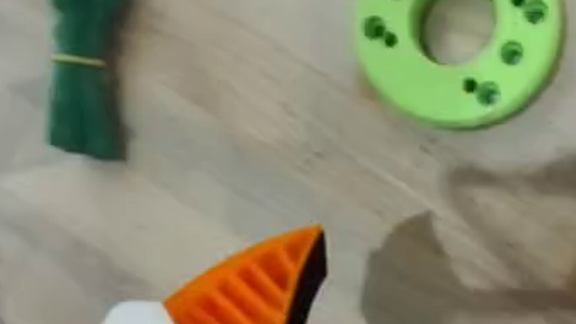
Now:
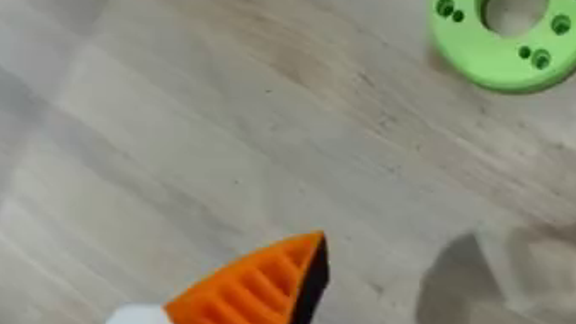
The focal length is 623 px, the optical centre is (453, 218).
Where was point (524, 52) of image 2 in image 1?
[468, 84]
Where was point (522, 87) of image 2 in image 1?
[467, 125]
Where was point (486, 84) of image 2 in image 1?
[425, 120]
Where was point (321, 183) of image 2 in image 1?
[235, 231]
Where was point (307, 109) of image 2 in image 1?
[217, 144]
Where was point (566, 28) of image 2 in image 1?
[518, 56]
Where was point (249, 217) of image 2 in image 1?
[151, 270]
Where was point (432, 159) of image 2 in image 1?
[364, 204]
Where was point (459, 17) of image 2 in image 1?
[391, 41]
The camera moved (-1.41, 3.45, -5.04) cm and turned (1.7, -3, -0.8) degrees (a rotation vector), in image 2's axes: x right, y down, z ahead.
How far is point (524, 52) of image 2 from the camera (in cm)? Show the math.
Match in image 1: (468, 84)
Lens distortion: small
Without the rotation = (468, 84) rotated by (-1.7, 3, 0.8) degrees = (502, 103)
Parallax in y = 103 − 52 = 51 px
Pixels from centre = 103 − 218 = -115 px
Depth = (focal length × move down − pixels from centre × move ahead) ÷ parallax = (623 × 3.45 − (-115) × (-5.04)) ÷ 51 = (2149.35 − 579.6) ÷ 51 = 1569.75 ÷ 51 = 30.8 cm
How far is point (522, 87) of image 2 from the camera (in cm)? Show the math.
Match in image 1: (467, 125)
Lens distortion: small
Without the rotation = (467, 125) rotated by (-1.7, 3, 0.8) degrees = (501, 144)
Parallax in y = 144 − 87 = 57 px
Pixels from centre = 144 − 218 = -74 px
Depth = (focal length × move down − pixels from centre × move ahead) ÷ parallax = (623 × 3.45 − (-74) × (-5.04)) ÷ 57 = (2149.35 − 372.96) ÷ 57 = 1776.39 ÷ 57 = 31.2 cm
